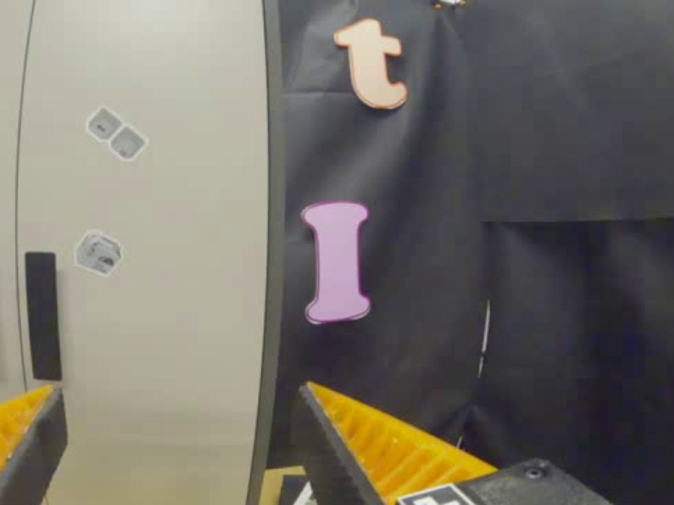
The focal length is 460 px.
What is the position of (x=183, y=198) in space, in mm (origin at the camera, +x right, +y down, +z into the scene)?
(-146, -59, 407)

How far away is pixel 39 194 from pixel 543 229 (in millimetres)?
1092

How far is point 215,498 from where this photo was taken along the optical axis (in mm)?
456

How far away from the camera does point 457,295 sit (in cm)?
121.0

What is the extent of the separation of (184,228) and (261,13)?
28.2 centimetres

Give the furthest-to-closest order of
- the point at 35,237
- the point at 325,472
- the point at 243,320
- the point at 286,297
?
the point at 286,297 → the point at 243,320 → the point at 35,237 → the point at 325,472

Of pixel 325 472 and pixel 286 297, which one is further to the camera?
pixel 286 297

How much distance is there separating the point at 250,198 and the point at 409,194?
773 mm

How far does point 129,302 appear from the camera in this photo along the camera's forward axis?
396 millimetres

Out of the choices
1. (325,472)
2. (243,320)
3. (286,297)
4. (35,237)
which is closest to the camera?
(325,472)

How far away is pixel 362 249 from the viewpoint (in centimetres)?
109.2

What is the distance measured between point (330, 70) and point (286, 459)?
1.122m

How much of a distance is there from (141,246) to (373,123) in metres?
0.848

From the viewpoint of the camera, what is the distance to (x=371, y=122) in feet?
3.621

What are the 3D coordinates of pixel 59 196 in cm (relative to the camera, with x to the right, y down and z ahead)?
(-26.0, -6.0, 35.9)

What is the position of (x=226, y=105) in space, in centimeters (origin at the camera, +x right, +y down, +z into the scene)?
(-10.4, -16.7, 41.5)

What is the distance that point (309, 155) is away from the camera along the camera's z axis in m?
1.035

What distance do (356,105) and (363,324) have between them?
0.614 meters

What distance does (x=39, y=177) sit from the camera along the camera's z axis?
0.350 meters

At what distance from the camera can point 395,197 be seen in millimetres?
1129

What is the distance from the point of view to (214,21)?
0.404 metres

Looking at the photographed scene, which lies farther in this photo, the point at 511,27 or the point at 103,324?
the point at 511,27

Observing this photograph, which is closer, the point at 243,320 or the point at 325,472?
the point at 325,472
